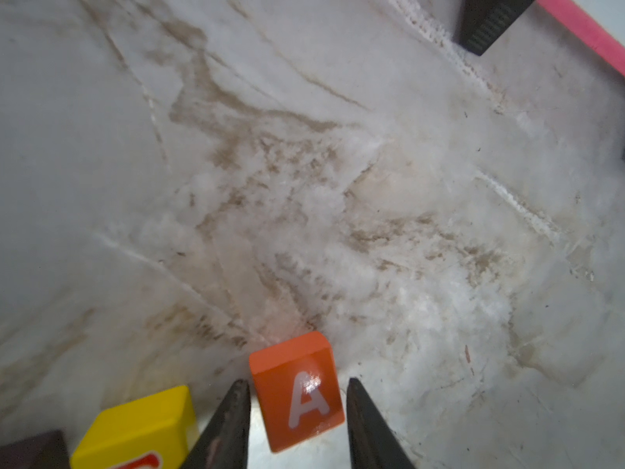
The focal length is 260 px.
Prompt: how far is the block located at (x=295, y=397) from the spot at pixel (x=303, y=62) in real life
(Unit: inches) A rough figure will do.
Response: Approximately 4 inches.

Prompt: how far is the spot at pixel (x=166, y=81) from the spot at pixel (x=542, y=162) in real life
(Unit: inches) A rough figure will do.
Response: Approximately 7 inches.

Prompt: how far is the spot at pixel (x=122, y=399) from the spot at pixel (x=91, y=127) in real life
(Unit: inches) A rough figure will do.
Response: Approximately 3 inches.

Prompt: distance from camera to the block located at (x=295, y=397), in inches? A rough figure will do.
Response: The depth is 3 inches.

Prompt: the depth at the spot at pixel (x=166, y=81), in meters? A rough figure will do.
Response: Around 0.08 meters.

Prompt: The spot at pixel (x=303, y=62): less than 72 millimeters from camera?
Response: no

